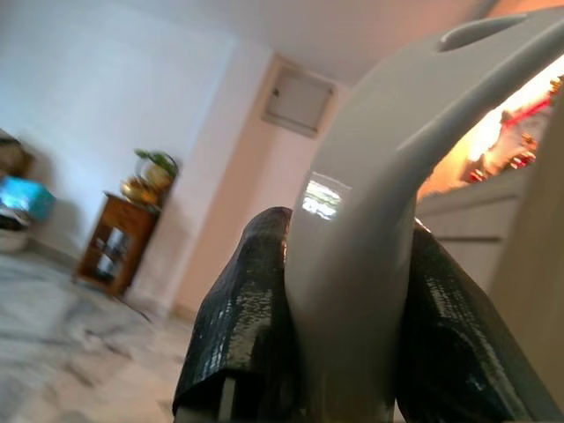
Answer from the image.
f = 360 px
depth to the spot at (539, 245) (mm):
783
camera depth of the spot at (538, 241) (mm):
784
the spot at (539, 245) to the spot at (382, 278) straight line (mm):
918
